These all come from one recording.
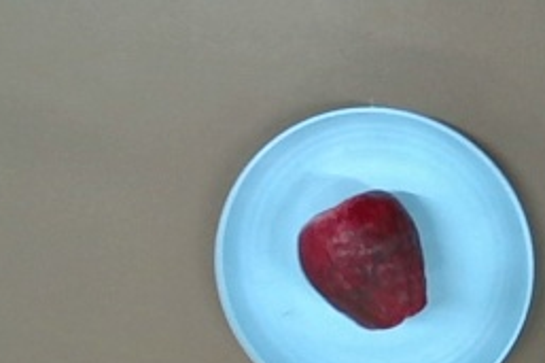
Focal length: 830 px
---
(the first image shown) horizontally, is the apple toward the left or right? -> Right.
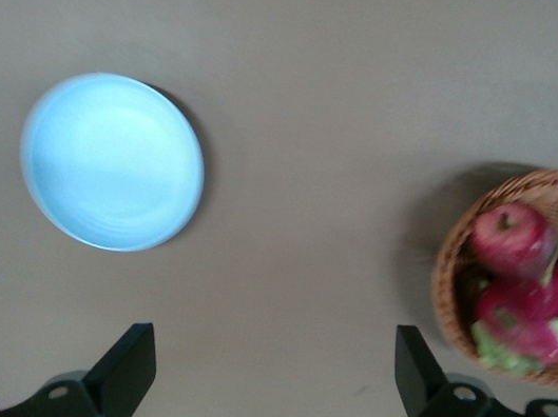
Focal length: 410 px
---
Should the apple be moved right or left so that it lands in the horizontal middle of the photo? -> Left.
